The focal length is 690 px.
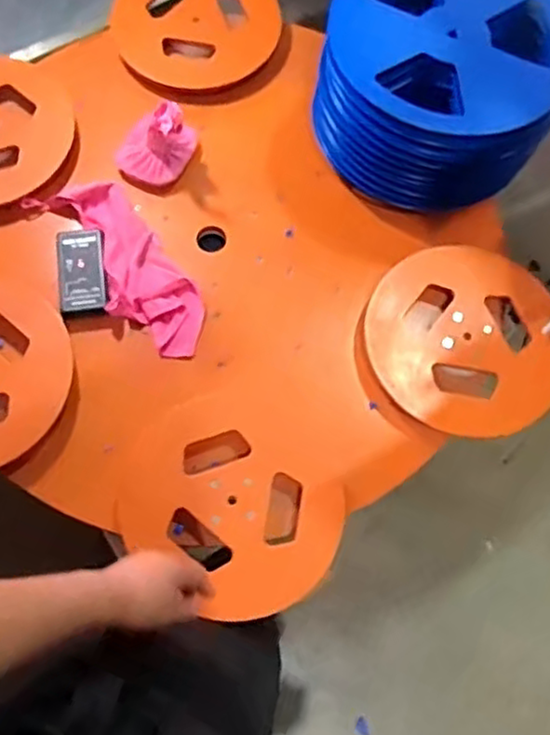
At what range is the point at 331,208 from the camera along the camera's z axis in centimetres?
104.2

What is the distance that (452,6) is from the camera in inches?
35.92

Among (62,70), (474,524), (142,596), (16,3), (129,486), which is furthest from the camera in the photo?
(474,524)

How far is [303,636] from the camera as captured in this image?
1.28 meters

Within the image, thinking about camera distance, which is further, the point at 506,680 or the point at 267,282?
the point at 506,680

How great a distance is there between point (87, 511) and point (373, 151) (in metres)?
0.61

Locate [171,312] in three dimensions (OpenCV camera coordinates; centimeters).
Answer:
(-14.4, -7.7, 96.1)

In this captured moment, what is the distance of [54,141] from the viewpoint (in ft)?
3.33

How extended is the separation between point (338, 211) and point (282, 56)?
0.944 feet

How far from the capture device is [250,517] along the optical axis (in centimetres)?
85.5

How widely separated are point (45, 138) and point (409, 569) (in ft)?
3.24

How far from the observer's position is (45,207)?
98.9 cm

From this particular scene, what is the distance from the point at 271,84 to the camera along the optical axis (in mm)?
1105

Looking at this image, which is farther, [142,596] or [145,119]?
[145,119]

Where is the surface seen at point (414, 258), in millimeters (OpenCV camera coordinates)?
(195, -154, 987)

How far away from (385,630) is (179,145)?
921 millimetres

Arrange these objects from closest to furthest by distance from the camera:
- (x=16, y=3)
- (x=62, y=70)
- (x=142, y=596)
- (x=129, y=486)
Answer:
(x=142, y=596), (x=129, y=486), (x=62, y=70), (x=16, y=3)

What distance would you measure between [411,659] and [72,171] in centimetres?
102.0

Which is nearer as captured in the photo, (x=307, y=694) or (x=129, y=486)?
(x=129, y=486)

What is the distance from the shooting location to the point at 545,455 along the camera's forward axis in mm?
1404

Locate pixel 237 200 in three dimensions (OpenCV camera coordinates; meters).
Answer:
(-0.056, -0.251, 1.038)

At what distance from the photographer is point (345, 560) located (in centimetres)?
132.6

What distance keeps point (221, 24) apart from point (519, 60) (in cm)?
47.0
